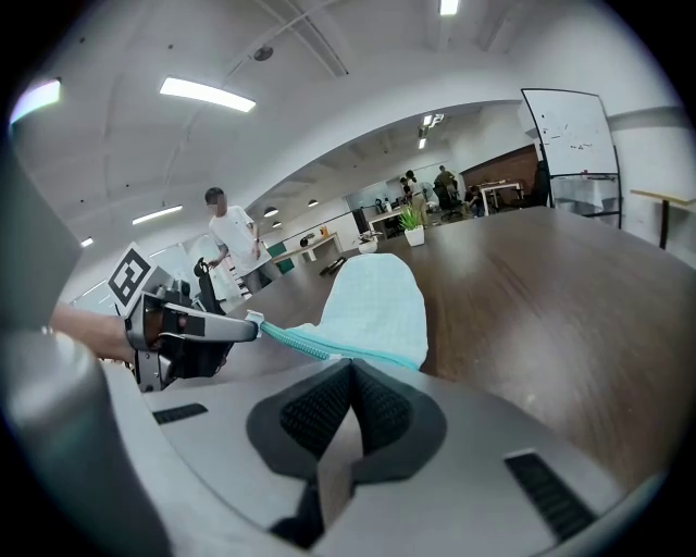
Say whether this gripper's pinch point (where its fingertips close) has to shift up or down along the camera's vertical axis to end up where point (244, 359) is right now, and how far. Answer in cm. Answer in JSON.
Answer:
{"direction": "down", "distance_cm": 8.4}

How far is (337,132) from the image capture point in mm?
2169

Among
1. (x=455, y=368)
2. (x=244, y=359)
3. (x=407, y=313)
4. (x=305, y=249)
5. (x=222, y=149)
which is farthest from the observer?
(x=222, y=149)

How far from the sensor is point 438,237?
1.448ft

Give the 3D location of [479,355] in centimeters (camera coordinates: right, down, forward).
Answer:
(10.8, 6.5, 11.3)

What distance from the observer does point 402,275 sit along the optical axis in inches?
7.96

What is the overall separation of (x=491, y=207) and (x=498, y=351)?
4620 mm

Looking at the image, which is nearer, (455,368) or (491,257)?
(455,368)

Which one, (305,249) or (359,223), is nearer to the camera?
(305,249)

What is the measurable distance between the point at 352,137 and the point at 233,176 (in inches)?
117.77

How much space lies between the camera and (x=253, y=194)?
10.264ft

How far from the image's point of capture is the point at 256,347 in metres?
0.256

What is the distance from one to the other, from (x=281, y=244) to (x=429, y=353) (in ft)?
12.779

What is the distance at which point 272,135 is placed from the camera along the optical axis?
2405mm

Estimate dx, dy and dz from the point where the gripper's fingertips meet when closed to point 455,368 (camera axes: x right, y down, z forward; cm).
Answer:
(9.2, 2.1, 0.7)

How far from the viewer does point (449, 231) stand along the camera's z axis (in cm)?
46.1

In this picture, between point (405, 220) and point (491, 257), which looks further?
point (405, 220)

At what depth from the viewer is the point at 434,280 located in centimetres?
25.1

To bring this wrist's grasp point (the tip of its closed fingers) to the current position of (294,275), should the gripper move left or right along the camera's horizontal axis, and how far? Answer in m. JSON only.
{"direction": "left", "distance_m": 0.249}

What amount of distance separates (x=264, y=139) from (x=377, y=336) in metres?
4.088

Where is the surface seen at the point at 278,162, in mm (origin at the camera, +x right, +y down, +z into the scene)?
(-1442, -2282, 2658)

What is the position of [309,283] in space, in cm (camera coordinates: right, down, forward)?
(-13.4, 1.3, 49.7)

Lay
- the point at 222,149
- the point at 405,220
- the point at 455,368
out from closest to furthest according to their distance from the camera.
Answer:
the point at 455,368
the point at 405,220
the point at 222,149

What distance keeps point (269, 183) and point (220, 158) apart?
1766 mm

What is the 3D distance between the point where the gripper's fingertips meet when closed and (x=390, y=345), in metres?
0.060

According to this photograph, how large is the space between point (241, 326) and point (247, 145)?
171.71 inches

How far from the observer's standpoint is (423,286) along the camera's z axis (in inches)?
9.70
